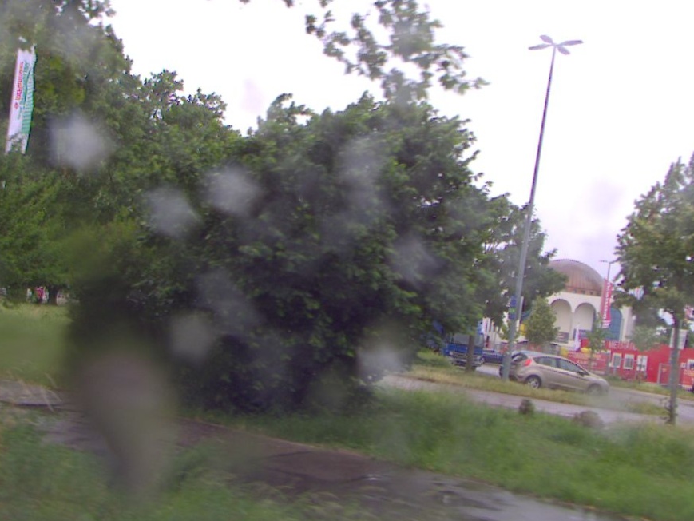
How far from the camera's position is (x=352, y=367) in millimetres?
12009

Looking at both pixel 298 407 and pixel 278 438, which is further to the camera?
pixel 298 407

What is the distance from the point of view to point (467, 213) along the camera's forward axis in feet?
44.8

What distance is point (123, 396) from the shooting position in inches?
484

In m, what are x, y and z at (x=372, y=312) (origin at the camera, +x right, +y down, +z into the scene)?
(0.36, 0.74, 11.50)

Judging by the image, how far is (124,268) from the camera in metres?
13.4

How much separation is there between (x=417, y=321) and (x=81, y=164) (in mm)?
14890

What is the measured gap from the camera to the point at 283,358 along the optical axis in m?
10.9

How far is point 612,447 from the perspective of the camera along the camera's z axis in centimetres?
1282

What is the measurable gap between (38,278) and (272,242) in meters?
9.30

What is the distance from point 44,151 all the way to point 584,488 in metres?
45.9

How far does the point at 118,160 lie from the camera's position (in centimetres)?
2378

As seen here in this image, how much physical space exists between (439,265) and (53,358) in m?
8.22

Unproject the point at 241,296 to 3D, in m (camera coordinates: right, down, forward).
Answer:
(-1.40, 0.45, 10.32)

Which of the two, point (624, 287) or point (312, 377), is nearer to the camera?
point (312, 377)

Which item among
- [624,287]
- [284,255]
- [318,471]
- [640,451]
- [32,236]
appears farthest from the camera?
[624,287]

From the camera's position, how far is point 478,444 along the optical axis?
1160 centimetres

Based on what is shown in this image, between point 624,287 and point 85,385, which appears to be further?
point 624,287

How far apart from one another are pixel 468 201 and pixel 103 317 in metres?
6.23

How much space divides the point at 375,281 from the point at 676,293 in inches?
320

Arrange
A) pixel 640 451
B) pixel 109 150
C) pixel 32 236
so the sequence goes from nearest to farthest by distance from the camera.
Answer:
1. pixel 640 451
2. pixel 32 236
3. pixel 109 150

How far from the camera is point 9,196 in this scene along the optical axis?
17116mm

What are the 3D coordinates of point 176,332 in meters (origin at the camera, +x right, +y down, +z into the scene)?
(-2.80, 1.12, 12.69)
